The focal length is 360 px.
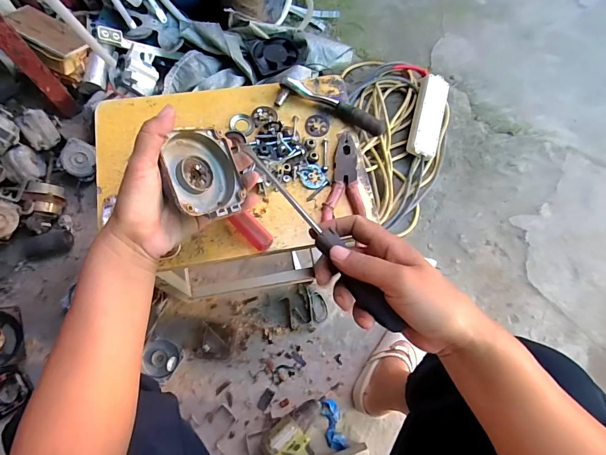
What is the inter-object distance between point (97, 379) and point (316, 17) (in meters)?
1.13

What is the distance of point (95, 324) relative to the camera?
0.29m

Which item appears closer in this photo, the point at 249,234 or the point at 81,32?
the point at 249,234

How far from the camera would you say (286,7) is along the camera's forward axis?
1062mm

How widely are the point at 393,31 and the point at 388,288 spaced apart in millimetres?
1103

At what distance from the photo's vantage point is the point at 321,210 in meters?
0.44

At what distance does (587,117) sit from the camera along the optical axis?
108.3 centimetres

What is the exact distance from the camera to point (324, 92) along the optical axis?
497mm

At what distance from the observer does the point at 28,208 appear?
770 millimetres

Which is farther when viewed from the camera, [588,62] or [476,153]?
[588,62]

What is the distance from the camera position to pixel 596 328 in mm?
878

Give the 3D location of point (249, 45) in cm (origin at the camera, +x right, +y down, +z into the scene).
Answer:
(-13.9, -46.6, 91.8)

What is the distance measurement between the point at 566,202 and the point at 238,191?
94.8 cm

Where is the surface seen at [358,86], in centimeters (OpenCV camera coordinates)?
(15.1, -38.9, 100.4)

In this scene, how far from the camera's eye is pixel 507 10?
1138 mm

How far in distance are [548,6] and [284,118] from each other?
3.908ft

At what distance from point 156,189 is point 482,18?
1.24 meters

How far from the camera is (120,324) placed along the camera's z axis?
0.30 meters

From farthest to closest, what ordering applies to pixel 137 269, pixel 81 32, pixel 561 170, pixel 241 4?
pixel 561 170
pixel 241 4
pixel 81 32
pixel 137 269

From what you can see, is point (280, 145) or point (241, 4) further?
point (241, 4)

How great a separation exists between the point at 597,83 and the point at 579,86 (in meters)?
0.04

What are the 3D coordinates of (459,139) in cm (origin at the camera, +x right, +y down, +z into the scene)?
(42.4, -24.1, 100.6)

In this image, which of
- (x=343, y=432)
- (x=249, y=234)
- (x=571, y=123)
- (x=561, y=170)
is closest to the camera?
(x=249, y=234)
